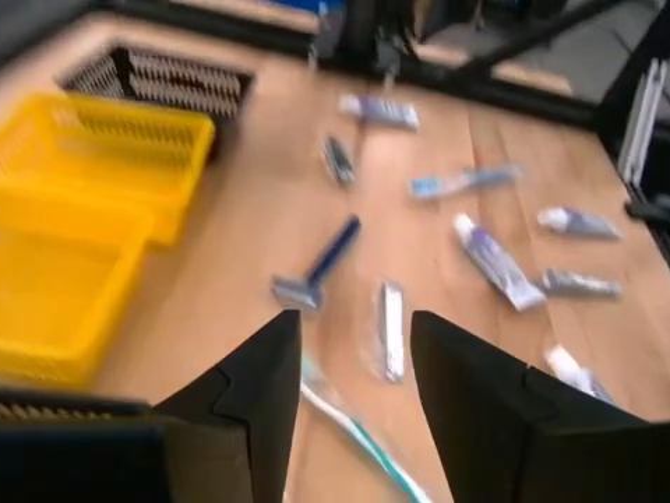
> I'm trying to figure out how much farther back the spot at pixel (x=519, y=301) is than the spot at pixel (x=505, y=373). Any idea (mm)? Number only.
301
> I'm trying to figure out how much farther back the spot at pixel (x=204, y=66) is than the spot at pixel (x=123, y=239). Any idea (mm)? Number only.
165
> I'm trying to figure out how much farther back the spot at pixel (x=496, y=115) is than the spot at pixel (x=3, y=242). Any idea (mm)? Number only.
325
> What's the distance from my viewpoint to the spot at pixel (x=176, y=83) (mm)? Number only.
477
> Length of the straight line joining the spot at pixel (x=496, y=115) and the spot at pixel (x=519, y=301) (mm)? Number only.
354
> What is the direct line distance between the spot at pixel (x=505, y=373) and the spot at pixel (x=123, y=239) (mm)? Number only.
287
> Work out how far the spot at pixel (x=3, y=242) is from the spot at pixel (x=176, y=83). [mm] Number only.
251
